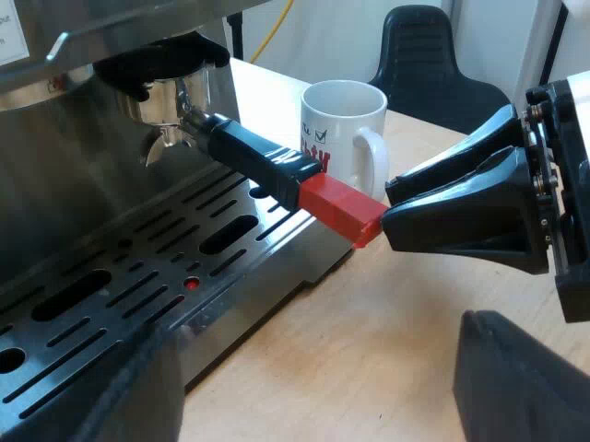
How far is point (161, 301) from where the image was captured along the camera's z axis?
0.36 meters

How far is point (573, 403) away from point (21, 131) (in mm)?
346

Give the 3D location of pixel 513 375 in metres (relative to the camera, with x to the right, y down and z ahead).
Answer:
(0.034, 0.023, 0.091)

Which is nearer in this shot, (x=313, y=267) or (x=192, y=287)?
(x=192, y=287)

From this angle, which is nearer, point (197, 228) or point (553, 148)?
point (553, 148)

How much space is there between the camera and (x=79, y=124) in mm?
372

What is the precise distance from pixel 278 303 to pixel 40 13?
282 mm

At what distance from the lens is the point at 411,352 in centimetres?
40.8

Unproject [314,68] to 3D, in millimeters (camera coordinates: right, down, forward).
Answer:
(37, -514, 1727)

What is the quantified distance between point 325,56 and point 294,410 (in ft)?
4.81

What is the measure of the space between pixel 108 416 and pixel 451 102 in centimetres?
114.1

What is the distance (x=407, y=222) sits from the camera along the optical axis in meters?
0.26

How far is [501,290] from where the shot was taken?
46.1 cm

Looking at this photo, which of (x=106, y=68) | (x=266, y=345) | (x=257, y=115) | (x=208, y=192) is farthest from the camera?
(x=257, y=115)

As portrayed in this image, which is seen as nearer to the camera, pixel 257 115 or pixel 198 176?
pixel 198 176

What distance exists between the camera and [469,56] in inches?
54.43

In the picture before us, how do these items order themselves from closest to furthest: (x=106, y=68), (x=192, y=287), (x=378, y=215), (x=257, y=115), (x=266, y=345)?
(x=378, y=215)
(x=106, y=68)
(x=192, y=287)
(x=266, y=345)
(x=257, y=115)

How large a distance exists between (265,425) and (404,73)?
961 millimetres

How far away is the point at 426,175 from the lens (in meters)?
0.30

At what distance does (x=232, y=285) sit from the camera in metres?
0.38

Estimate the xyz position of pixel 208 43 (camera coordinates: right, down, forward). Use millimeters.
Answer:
(-60, -121, 356)

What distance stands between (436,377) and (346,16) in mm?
1378

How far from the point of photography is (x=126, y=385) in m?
0.09
